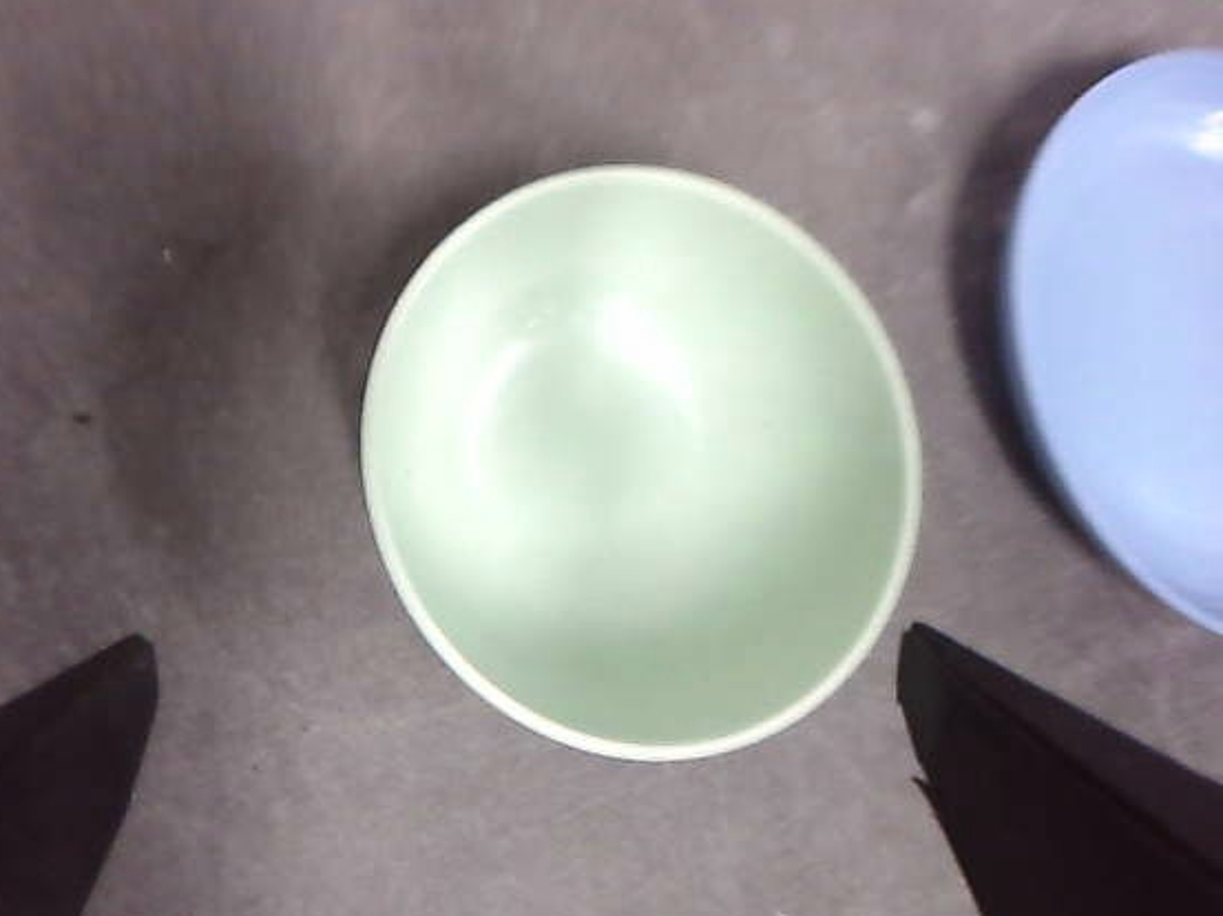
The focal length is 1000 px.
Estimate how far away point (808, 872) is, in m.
0.28
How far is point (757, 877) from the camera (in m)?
0.28
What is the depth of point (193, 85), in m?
0.27
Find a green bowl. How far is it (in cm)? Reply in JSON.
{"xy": [640, 439], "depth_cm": 28.9}
